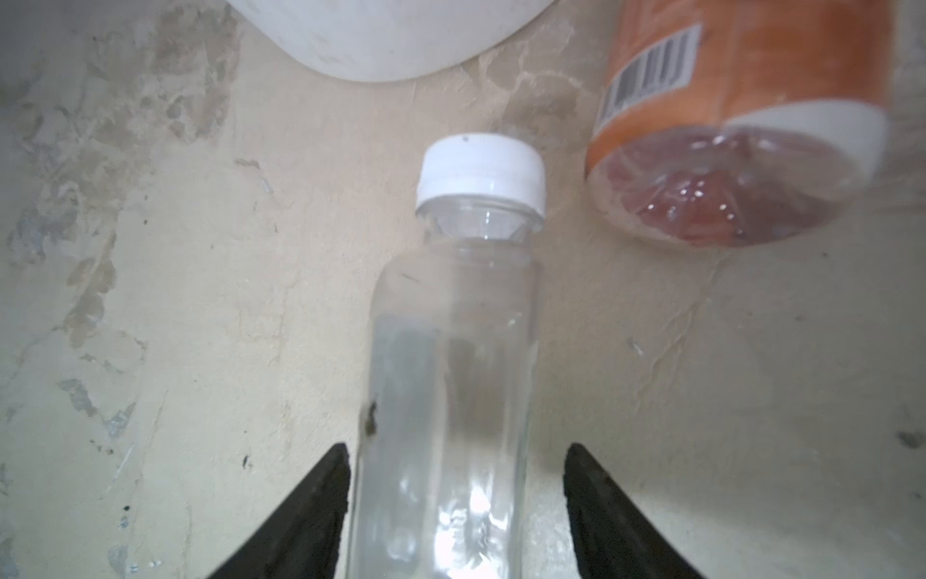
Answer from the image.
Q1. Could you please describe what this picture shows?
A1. A clear bottle with a white cap lies between two black gripper fingers on a worn, pale surface, with part of an orange-labelled bottle and a white rounded object near the top.

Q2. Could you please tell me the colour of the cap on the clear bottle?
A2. White

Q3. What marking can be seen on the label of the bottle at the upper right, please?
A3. The label has a barcode made of dark stripes on a white patch.

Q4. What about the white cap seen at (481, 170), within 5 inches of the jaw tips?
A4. yes

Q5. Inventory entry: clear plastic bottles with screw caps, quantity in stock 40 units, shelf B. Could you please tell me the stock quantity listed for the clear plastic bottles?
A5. The listed stock quantity is 40 units.

